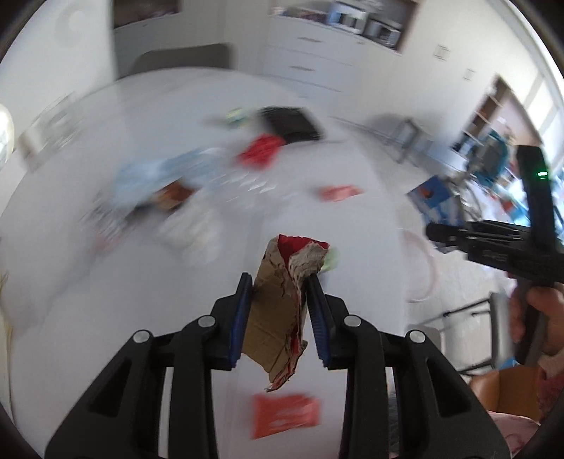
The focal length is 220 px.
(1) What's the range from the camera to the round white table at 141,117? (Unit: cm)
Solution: 39.3
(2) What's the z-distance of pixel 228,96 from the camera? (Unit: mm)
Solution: 482
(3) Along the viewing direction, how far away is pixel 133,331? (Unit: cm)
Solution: 19.0
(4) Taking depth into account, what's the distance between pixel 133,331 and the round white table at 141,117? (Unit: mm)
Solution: 465
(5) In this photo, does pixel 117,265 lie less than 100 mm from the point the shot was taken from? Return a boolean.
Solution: False
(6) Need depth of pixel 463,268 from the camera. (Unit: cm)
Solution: 136.2
